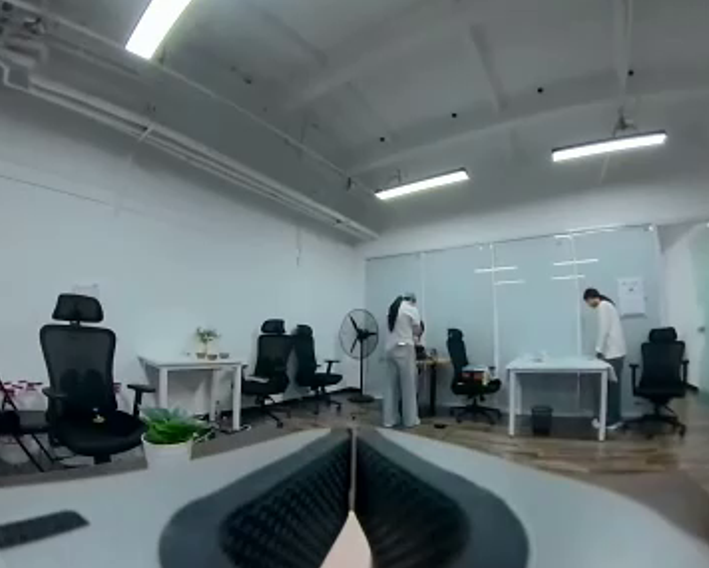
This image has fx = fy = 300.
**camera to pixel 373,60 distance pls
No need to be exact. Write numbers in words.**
Two hundred forty-eight centimetres

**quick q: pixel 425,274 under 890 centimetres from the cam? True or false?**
True

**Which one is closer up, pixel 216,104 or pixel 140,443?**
Pixel 140,443

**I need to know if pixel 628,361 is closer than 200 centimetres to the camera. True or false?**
False

